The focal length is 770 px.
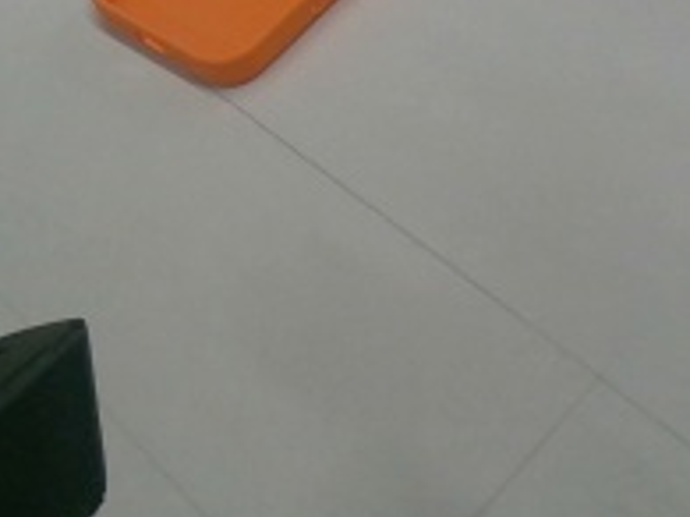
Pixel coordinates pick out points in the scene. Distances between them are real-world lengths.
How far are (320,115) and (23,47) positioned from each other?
0.114 m

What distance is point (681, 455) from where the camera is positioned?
17.8 centimetres

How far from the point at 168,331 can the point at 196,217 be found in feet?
0.122

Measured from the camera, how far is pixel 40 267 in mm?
235

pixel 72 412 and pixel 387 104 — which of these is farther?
pixel 387 104

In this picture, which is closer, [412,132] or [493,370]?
[493,370]

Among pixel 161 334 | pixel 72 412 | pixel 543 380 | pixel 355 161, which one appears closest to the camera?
pixel 72 412

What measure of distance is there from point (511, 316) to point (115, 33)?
0.174 meters

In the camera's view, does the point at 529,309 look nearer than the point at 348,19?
Yes

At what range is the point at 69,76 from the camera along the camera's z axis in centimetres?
27.4

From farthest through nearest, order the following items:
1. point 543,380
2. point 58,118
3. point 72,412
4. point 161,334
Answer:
point 58,118, point 161,334, point 543,380, point 72,412

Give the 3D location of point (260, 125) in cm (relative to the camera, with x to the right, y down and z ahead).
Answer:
(-2.6, -4.2, 25.0)

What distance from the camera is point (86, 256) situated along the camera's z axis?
0.770 ft

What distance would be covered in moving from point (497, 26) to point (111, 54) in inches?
5.19

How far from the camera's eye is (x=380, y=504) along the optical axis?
0.184m

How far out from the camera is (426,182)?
230mm

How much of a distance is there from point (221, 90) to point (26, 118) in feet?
0.216

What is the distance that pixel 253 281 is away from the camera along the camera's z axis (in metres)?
0.222

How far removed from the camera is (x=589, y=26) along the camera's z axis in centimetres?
25.2

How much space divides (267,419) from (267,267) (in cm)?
4.6

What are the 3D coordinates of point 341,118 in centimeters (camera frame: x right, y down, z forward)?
(0.0, -4.4, 24.7)

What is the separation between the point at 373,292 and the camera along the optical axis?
0.702 ft

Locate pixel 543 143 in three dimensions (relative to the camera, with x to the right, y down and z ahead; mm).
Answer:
(60, -35, 231)
